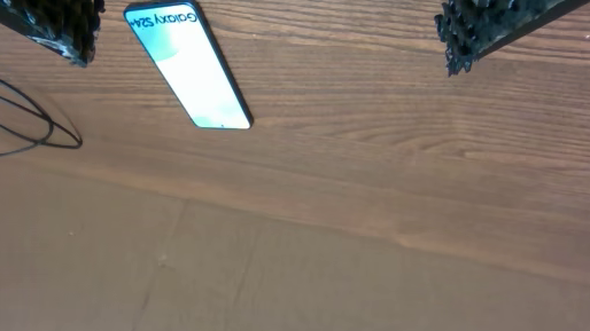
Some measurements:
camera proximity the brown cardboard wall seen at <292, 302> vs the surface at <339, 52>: the surface at <339, 52>
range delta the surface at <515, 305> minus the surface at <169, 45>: 21.1 centimetres
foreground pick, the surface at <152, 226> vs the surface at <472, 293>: the surface at <472, 293>
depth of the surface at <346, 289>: 57.4 centimetres
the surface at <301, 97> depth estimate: 36.8 centimetres
